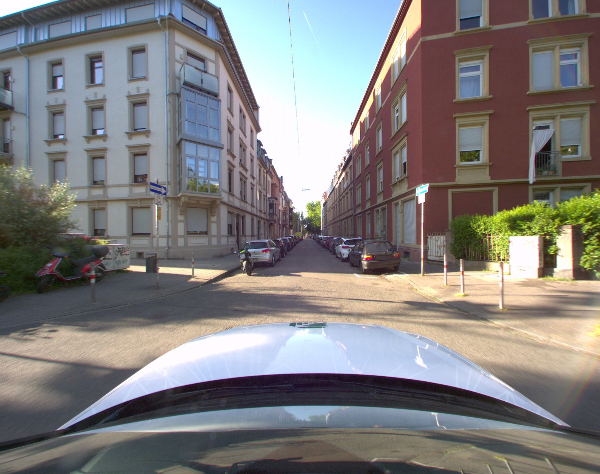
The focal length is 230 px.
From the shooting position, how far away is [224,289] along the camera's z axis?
704cm

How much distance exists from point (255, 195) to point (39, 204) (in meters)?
19.6

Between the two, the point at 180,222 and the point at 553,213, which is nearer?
the point at 553,213

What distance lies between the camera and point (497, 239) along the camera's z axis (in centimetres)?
843

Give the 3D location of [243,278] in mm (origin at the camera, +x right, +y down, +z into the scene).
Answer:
(-2199, 1571, 8854)

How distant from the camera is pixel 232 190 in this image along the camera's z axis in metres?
19.0

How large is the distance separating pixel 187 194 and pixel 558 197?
1896cm

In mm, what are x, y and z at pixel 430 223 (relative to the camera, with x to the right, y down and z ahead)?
(6651, -702, 11378)

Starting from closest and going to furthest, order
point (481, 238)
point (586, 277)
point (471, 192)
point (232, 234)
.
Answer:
point (586, 277) → point (481, 238) → point (471, 192) → point (232, 234)

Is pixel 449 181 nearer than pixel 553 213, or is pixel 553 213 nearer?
pixel 553 213

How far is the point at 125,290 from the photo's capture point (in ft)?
22.4

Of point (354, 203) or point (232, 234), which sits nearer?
point (232, 234)

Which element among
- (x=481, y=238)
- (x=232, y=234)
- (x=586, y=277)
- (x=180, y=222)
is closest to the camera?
(x=586, y=277)

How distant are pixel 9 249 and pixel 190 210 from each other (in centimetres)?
860

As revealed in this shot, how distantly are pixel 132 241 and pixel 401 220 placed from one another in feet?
56.1

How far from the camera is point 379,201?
18.5m

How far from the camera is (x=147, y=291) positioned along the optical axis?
678 centimetres

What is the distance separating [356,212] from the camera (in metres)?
27.4

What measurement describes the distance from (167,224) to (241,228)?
24.8ft

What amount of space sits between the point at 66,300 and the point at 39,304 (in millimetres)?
449

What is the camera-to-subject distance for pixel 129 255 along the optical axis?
10.1 meters

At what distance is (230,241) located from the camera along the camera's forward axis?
18272 millimetres

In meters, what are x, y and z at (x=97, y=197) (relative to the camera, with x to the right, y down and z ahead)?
(-13.29, -2.59, 15.22)
